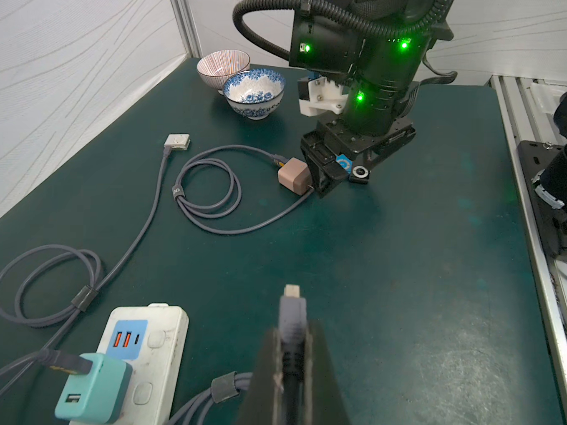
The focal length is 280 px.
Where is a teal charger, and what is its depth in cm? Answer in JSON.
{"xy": [93, 396], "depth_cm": 21.5}
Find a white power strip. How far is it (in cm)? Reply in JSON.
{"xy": [143, 338], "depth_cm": 27.7}
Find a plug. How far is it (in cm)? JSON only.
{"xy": [176, 142], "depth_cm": 50.8}
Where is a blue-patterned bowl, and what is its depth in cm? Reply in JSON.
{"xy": [254, 88], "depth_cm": 57.2}
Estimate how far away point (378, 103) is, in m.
0.271
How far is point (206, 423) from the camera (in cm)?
25.4
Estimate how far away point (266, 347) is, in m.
0.083
